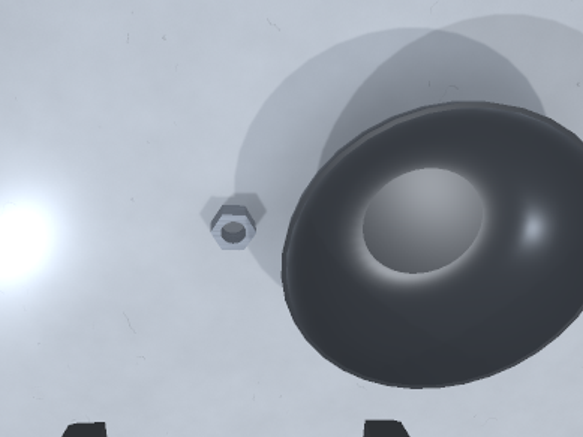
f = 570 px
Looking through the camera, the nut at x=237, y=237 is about 379 millimeters away.
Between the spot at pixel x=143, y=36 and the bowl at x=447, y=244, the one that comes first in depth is the spot at pixel x=143, y=36.
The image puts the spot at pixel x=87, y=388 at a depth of 437 millimeters.
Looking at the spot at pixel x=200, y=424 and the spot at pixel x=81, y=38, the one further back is the spot at pixel x=200, y=424.
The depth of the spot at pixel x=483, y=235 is 402 millimeters.
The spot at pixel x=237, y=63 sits 329 millimeters from the camera.
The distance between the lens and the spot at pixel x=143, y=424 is 460 millimeters.
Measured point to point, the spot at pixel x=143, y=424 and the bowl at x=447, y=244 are 271 millimeters apart.
